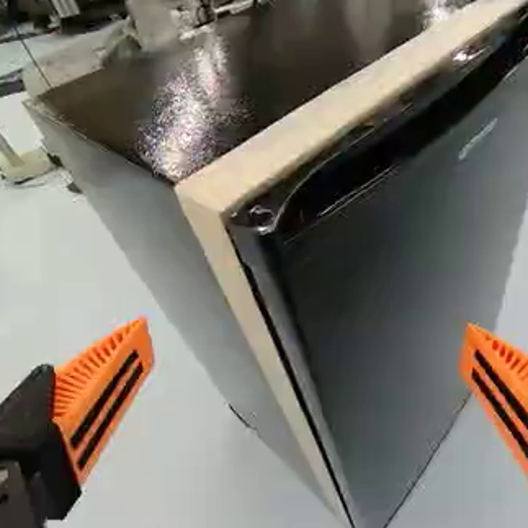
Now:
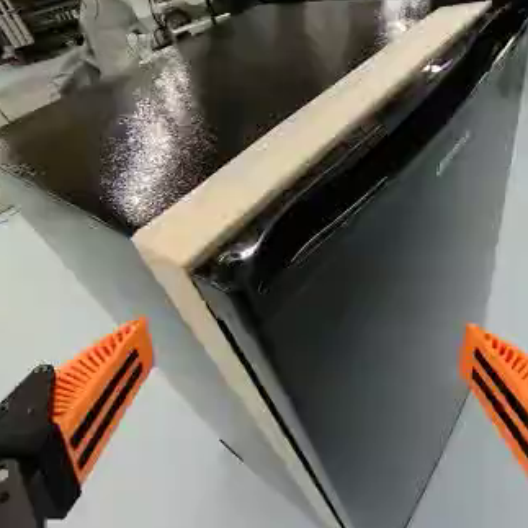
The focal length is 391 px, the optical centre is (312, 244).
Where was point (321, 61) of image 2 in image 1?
[357, 44]
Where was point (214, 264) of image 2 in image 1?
[245, 214]
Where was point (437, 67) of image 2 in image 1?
[468, 56]
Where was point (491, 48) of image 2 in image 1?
[525, 41]
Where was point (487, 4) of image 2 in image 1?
out of view
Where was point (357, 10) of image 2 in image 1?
out of view
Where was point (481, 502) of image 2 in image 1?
[476, 492]
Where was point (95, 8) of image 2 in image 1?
out of view
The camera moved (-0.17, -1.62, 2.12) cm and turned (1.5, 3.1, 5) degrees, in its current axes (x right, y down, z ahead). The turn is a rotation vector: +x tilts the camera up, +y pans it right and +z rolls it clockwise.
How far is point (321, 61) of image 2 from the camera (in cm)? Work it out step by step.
Same point in image 1: (357, 44)
Lens distortion: small
With the camera's turn undone = (357, 44) rotated by (-1.5, -3.1, -5) degrees = (318, 55)
Disparity in y = 55 - 61 = -6 px, too small to triangulate
Depth ≈ 37.3 cm
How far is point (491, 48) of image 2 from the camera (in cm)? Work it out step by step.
Same point in image 1: (525, 41)
Lens distortion: small
With the camera's turn undone = (525, 41) rotated by (-1.5, -3.1, -5) degrees = (479, 43)
Disparity in x = 479 - 491 = -12 px
Pixels from centre = 479 - 312 = 167 px
Depth = (focal length * move right - pixels from centre * move ahead) / disparity = (391 * (-0.17) - 167 * 2.12) / (-12) = (-66.47 - 354.04) / (-12) = -420.51 / (-12) = 35.0 cm
